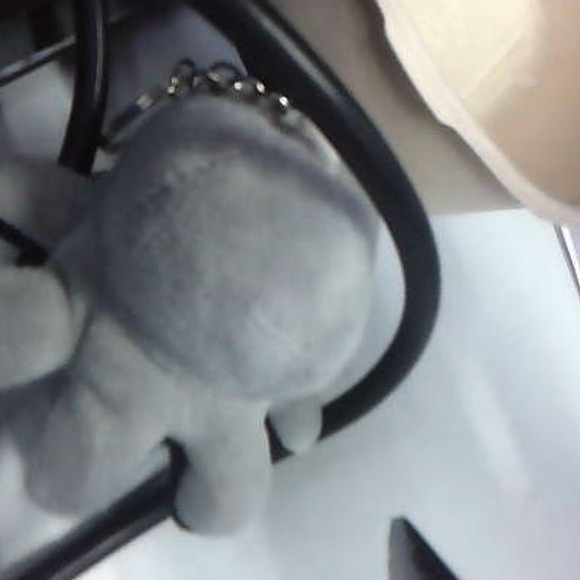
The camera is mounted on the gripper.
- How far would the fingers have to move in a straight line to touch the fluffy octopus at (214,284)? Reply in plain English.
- About 3.5 cm.
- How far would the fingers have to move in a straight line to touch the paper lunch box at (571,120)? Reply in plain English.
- About 18.0 cm.
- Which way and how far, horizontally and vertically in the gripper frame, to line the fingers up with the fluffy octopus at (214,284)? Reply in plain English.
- Go 0.3 cm to the right and 2.4 cm up.
